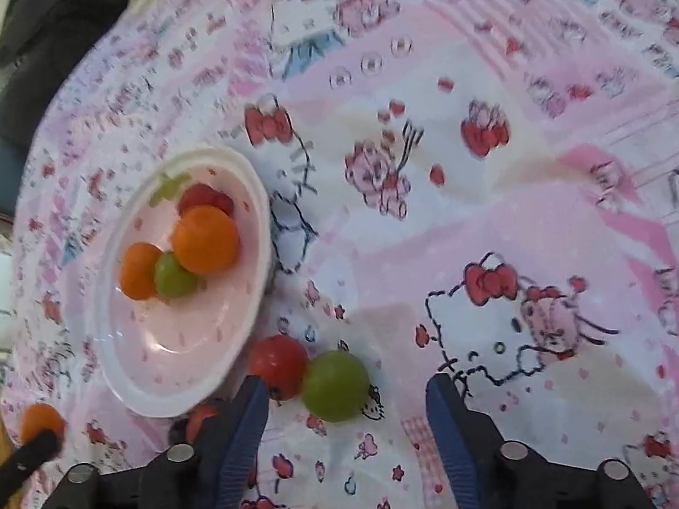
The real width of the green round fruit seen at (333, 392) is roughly 3.0 cm.
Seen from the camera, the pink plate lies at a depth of 24.2 cm.
